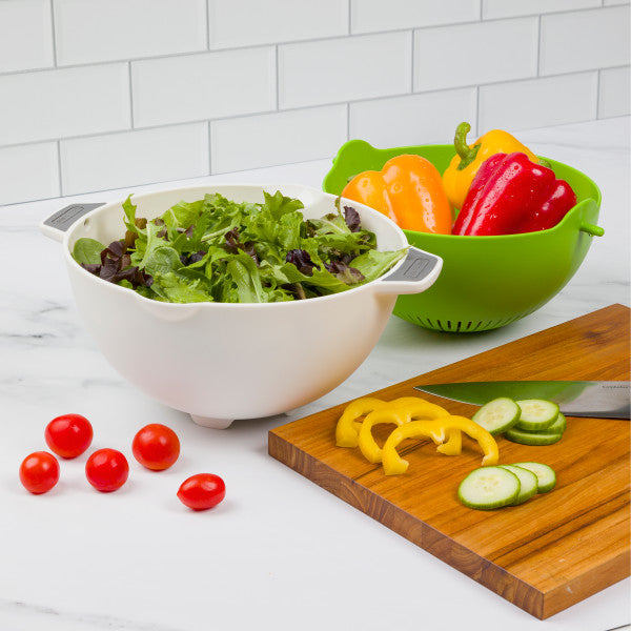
the red bell pepper at [513, 198] grasp width (m): 0.1
breadth of the green colander (m): 0.2
proximity winner the sliced yellow pepper ring at [436, 436] vs the orange bell pepper at [405, 194]: sliced yellow pepper ring
camera depth of the white bowl (m): 1.2
